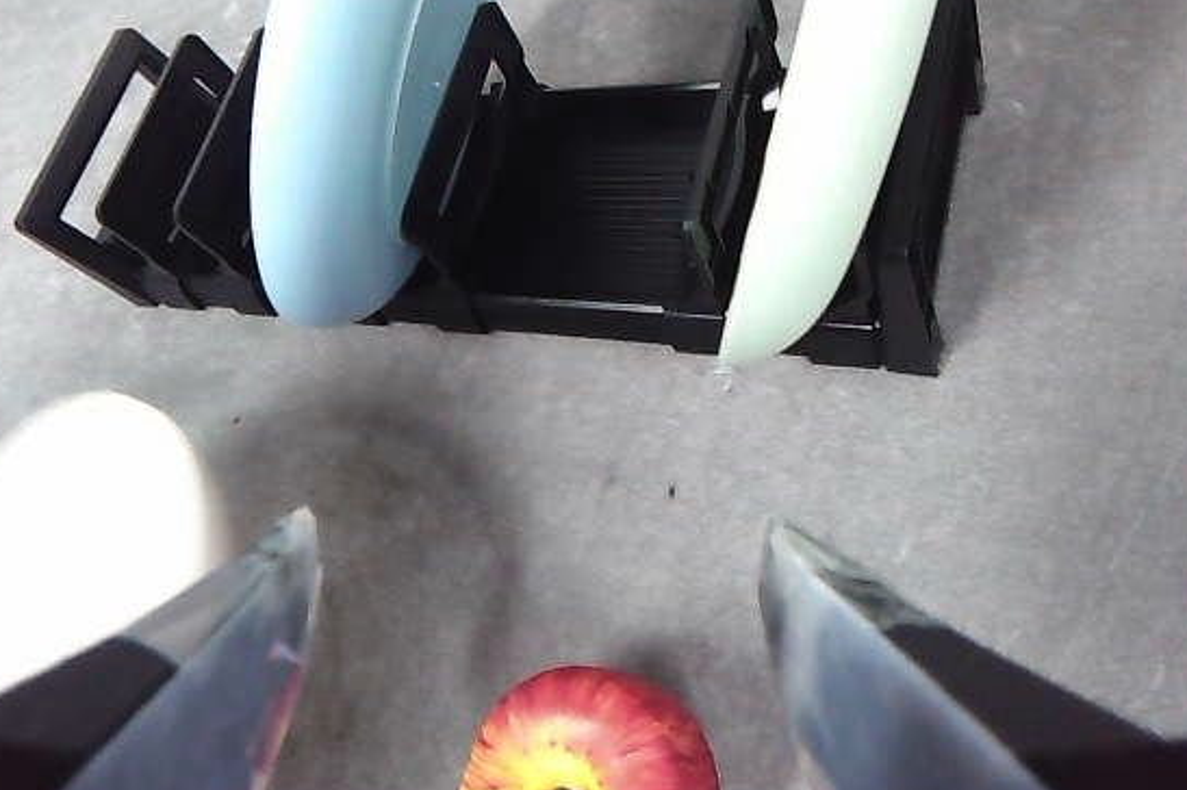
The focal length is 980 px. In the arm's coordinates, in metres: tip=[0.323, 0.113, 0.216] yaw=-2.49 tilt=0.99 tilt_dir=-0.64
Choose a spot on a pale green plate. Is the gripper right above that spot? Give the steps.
Pale green plate: at (849, 77)
Going straight down, the gripper lands at: (797, 784)
Offset right in the picture ~ 0.052 m
Offset up in the picture ~ 0.108 m
Picture right, in the arm's axes = (cos(yaw), sin(yaw)) = (cos(-2.49), sin(-2.49)) = (-0.795, -0.606)
Picture up, in the arm's axes = (-sin(yaw), cos(yaw)) = (0.606, -0.795)
Move = offset right * picture right + offset up * picture up = 0.052 * (-0.795, -0.606) + 0.108 * (0.606, -0.795) = (0.024, -0.117) m
New position = tip + move = (0.323, 0.113) + (0.024, -0.117) = (0.347, -0.004) m
Distance to move = sqrt(0.024**2 + (-0.117)**2) = 0.119 m
Lined up (within 0.02 m)? 0.119 >= 0.02, so no
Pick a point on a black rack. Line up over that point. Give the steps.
Black rack: at (545, 211)
Going straight down, the gripper lands at: (797, 784)
Offset right in the picture ~ -0.074 m
Offset up in the picture ~ 0.230 m
Picture right, in the arm's axes = (cos(yaw), sin(yaw)) = (cos(-2.49), sin(-2.49)) = (-0.795, -0.606)
Picture up, in the arm's axes = (-sin(yaw), cos(yaw)) = (0.606, -0.795)
Move = offset right * picture right + offset up * picture up = -0.074 * (-0.795, -0.606) + 0.230 * (0.606, -0.795) = (0.198, -0.138) m
New position = tip + move = (0.323, 0.113) + (0.198, -0.138) = (0.521, -0.025) m
Distance to move = sqrt(0.198**2 + (-0.138)**2) = 0.241 m
Lined up before the move (within 0.02 m)? 0.241 >= 0.02, so no
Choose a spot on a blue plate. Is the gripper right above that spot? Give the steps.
Blue plate: at (372, 77)
Going straight down, the gripper lands at: (797, 784)
Offset right in the picture ~ -0.072 m
Offset up in the picture ~ 0.171 m
Picture right, in the arm's axes = (cos(yaw), sin(yaw)) = (cos(-2.49), sin(-2.49)) = (-0.795, -0.606)
Picture up, in the arm's axes = (-sin(yaw), cos(yaw)) = (0.606, -0.795)
Move = offset right * picture right + offset up * picture up = -0.072 * (-0.795, -0.606) + 0.171 * (0.606, -0.795) = (0.161, -0.092) m
New position = tip + move = (0.323, 0.113) + (0.161, -0.092) = (0.484, 0.021) m
Distance to move = sqrt(0.161**2 + (-0.092)**2) = 0.185 m
Lined up (within 0.02 m)? 0.185 >= 0.02, so no
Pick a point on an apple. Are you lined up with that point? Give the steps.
Apple: at (589, 771)
Going straight down, the gripper lands at: (797, 784)
Offset right in the picture ~ -0.045 m
Offset up in the picture ~ -0.002 m
Picture right, in the arm's axes = (cos(yaw), sin(yaw)) = (cos(-2.49), sin(-2.49)) = (-0.795, -0.606)
Picture up, in the arm's axes = (-sin(yaw), cos(yaw)) = (0.606, -0.795)
Move = offset right * picture right + offset up * picture up = -0.045 * (-0.795, -0.606) + (-0.002) * (0.606, -0.795) = (0.035, 0.029) m
New position = tip + move = (0.323, 0.113) + (0.035, 0.029) = (0.358, 0.142) m
Distance to move = sqrt(0.035**2 + 0.029**2) = 0.045 m
Lined up (within 0.02 m)? 0.045 >= 0.02, so no
